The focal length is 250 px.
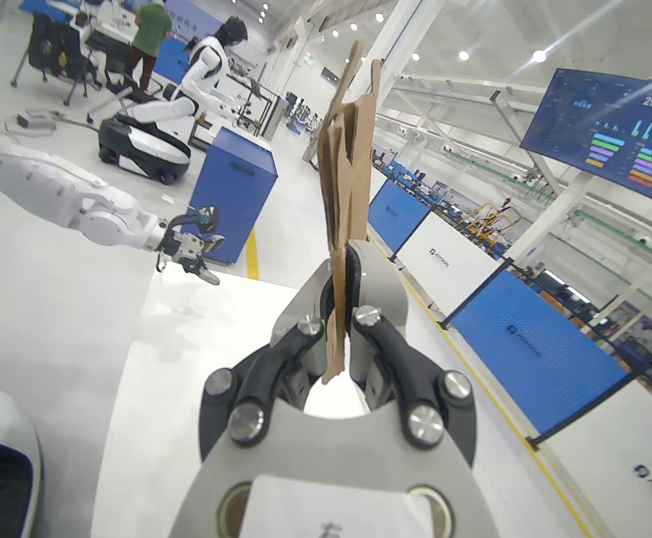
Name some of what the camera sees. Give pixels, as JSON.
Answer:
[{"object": "carton", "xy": [347, 152]}]

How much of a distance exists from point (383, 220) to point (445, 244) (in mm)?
1571

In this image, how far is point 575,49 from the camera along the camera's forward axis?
9.267 ft

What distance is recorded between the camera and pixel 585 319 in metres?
2.733

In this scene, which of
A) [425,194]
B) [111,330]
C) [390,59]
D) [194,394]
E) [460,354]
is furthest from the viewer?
[425,194]

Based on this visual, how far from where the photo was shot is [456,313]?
3.411 m

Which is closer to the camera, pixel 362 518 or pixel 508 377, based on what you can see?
pixel 362 518

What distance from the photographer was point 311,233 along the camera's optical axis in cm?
355.9

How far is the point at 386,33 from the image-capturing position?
150.65 inches

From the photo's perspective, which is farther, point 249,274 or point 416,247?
point 416,247

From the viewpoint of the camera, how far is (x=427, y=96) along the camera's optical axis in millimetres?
5852

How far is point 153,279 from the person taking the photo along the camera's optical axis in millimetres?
653

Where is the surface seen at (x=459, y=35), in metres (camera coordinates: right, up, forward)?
(2.217, 4.084, 4.146)

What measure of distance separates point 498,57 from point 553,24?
1302 millimetres

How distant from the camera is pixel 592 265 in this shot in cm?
365.6

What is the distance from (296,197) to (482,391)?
155.01 inches

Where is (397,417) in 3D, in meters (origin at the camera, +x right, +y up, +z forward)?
(0.015, -0.039, 0.061)

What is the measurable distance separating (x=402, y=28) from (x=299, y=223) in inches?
140.27
